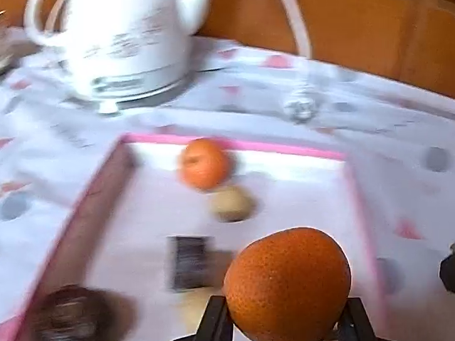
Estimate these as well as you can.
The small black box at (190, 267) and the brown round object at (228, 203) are 7.4 cm apart.
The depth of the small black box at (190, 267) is 20.0 cm.
